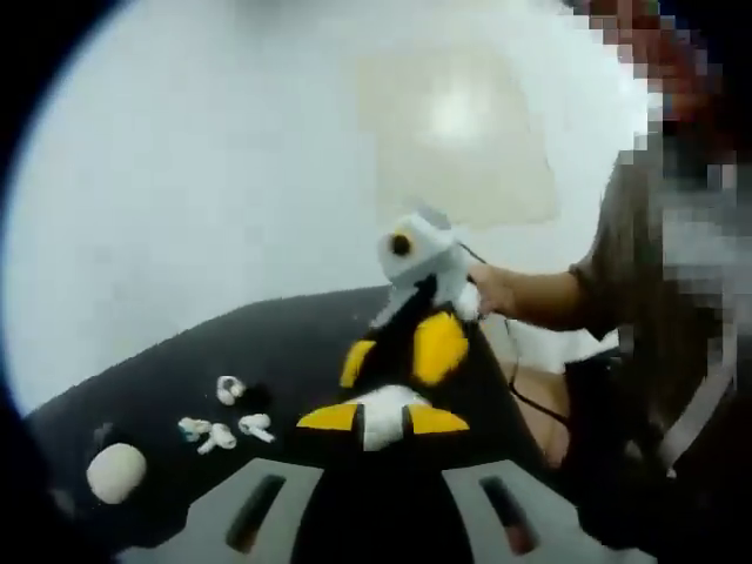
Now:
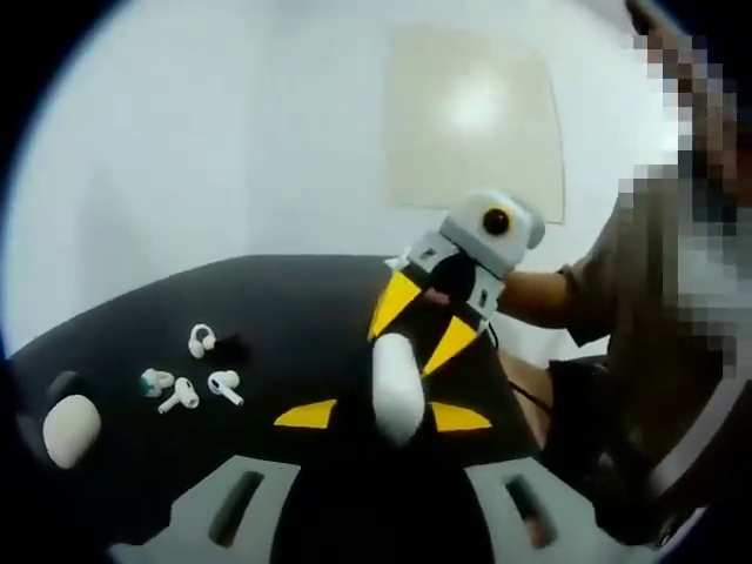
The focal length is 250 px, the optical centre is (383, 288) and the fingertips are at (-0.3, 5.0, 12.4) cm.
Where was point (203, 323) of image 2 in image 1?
[228, 375]
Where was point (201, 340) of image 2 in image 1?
[229, 389]
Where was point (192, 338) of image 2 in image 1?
[219, 389]
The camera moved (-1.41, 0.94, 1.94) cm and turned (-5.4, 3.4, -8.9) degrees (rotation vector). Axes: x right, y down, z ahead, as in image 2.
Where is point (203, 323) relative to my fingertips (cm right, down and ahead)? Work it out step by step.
Match in image 1: (228, 375)
Lens distortion: too large to triangulate
Depth by eye ≈ 22.8 cm
Right of the camera ≈ -20.5 cm
Down from the camera ≈ 4.0 cm
Offset = (right, down, depth) - fingertips = (-20.5, 4.0, 22.8) - (-0.3, 5.0, 12.4) = (-20.2, -1.0, 10.4) cm
Between the fingers? no
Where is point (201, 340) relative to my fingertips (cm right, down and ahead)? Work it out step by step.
Match in image 1: (229, 389)
Lens distortion: too large to triangulate
Depth by eye ≈ 17.0 cm
Right of the camera ≈ -15.8 cm
Down from the camera ≈ 4.4 cm
Offset = (right, down, depth) - fingertips = (-15.8, 4.4, 17.0) - (-0.3, 5.0, 12.4) = (-15.5, -0.6, 4.6) cm
Between the fingers? no
